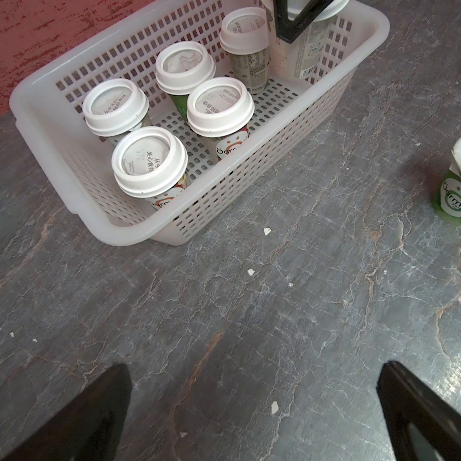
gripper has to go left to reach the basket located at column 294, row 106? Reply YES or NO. NO.
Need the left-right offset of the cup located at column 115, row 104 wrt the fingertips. Left 0.158m.
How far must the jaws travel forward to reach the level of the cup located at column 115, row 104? 0.259m.
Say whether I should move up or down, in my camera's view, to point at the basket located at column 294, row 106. Up.
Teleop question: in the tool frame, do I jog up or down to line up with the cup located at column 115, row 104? Up.
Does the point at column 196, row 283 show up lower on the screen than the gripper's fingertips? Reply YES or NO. NO.
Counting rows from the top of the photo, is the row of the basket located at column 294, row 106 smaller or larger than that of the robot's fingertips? Smaller.
